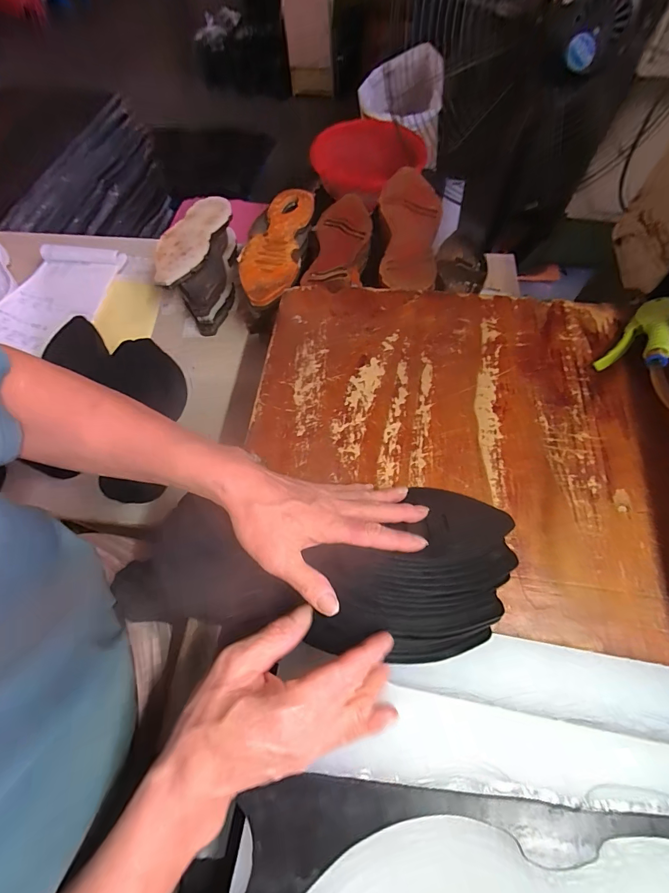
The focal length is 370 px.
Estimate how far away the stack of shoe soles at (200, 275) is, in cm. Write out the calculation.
Edge pixels: (209, 196), (206, 336)
Real size ≈ 28.7 cm
Apparent size = sqrt((209 - 206)^2 + (336 - 196)^2) = 140 px
Distance from the camera = focal length * real size / apparent size = 370 * 28.7 / 140 = 75.8 cm
